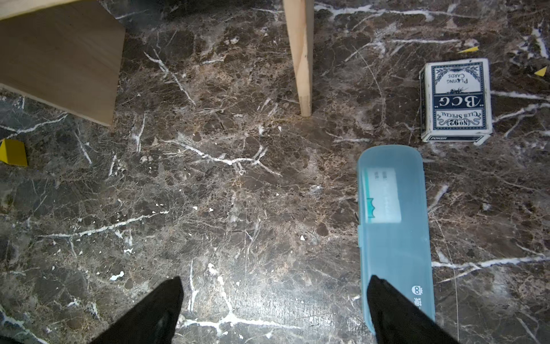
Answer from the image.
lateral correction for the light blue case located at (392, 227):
0.14 m right
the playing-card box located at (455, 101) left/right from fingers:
0.22 m right
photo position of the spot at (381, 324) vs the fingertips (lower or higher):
lower
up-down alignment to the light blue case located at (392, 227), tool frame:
0.07 m down
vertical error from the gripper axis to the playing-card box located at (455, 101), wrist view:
0.06 m up
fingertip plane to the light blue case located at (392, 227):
0.12 m
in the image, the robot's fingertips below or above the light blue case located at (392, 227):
below
